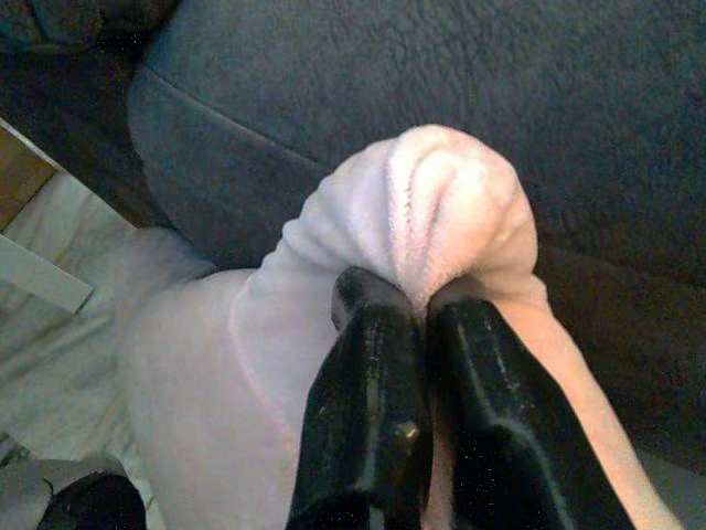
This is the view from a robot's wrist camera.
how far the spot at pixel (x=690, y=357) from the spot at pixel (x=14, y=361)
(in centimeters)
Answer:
The 3D distance between the spot at pixel (x=690, y=357) and the spot at pixel (x=14, y=361) comes to 90.5cm.
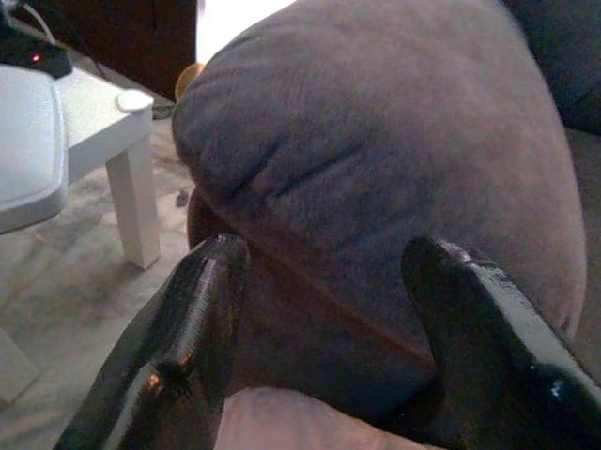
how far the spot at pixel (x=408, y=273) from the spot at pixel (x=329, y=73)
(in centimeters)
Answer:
The 3D distance between the spot at pixel (x=408, y=273) and the spot at pixel (x=329, y=73) comes to 9.5cm.
